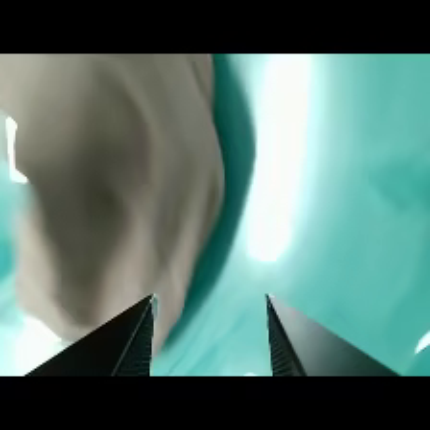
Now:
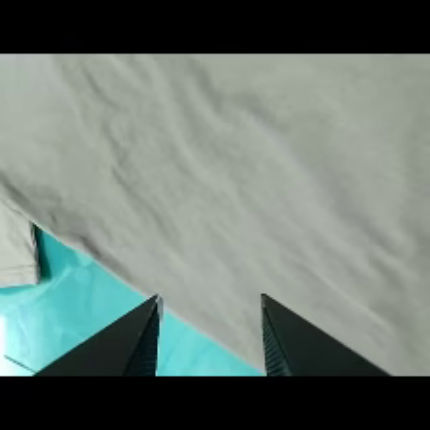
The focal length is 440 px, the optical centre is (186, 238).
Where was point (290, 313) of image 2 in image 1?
on the gripper
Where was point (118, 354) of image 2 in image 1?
on the gripper
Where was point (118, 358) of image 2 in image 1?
on the gripper
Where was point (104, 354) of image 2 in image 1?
on the gripper
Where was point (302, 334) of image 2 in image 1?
on the gripper
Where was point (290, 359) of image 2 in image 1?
on the gripper
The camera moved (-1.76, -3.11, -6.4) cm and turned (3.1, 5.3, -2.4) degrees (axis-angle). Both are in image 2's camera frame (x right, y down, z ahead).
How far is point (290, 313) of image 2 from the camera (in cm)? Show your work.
Same point in image 1: it moves with the camera, so can't triangulate
Estimated depth ≈ 15.0 cm
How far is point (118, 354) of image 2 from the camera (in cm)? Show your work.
Same point in image 1: it moves with the camera, so can't triangulate
Estimated depth ≈ 11.6 cm
